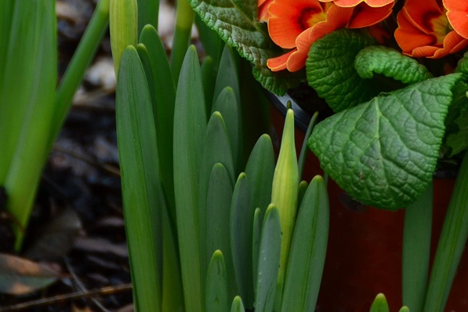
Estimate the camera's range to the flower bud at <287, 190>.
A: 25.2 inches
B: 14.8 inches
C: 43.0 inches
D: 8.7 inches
B
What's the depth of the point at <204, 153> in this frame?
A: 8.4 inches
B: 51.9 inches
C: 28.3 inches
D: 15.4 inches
D
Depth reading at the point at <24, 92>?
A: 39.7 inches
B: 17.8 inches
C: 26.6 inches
B
